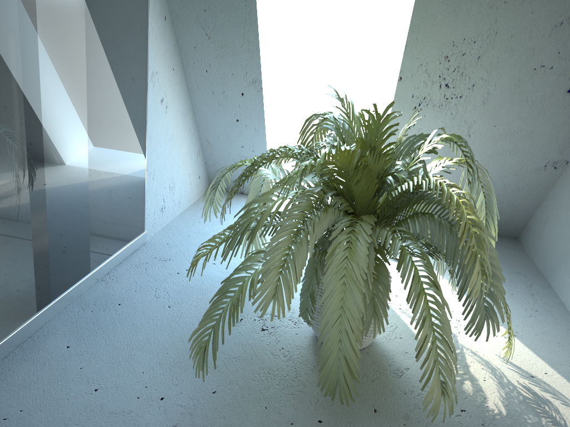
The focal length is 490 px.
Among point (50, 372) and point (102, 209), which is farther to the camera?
point (102, 209)

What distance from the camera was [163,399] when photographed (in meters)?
1.43

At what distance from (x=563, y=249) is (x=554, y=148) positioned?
1.64 feet

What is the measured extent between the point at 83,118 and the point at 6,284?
62cm

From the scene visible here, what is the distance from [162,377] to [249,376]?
269 mm

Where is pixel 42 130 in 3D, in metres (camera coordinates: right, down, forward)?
(-0.75, -0.26, 1.53)

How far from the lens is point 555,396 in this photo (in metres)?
1.65

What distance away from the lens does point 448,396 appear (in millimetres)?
1277

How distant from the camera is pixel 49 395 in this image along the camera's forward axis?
1395 mm

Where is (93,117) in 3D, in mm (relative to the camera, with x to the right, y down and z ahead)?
(-698, -350, 1798)

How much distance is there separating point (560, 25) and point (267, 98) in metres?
1.41

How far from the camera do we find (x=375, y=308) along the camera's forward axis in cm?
147

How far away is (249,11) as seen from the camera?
2.19 metres

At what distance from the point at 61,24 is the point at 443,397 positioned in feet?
5.11

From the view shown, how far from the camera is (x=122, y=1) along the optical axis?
6.12 feet

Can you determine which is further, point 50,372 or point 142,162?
point 142,162

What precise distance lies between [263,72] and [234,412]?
1.67 m

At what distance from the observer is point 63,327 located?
1.70 meters

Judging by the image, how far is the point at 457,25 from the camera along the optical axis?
6.68 ft

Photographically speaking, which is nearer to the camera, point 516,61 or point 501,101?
point 516,61

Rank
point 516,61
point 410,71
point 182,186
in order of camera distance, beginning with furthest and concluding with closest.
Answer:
point 182,186
point 410,71
point 516,61

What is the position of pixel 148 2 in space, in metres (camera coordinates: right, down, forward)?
(-0.57, -0.88, 2.07)

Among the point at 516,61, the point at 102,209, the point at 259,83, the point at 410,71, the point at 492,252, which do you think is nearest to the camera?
the point at 492,252
